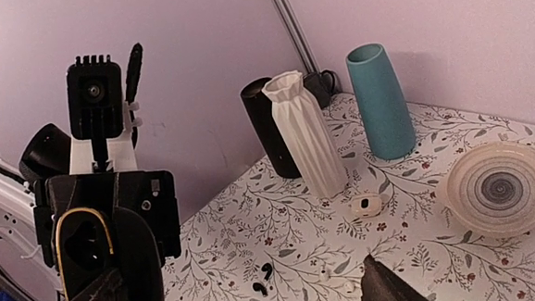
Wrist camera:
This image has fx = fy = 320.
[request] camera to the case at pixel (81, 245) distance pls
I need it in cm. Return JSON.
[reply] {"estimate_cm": 10.7}
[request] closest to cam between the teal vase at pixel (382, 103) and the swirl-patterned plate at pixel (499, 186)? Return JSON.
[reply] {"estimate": "swirl-patterned plate"}
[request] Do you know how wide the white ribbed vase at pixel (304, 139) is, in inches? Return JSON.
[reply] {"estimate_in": 2.9}
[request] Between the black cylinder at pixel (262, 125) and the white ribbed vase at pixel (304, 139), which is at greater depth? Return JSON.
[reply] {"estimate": "black cylinder"}
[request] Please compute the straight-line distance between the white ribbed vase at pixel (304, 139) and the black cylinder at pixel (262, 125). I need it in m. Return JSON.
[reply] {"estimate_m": 0.124}
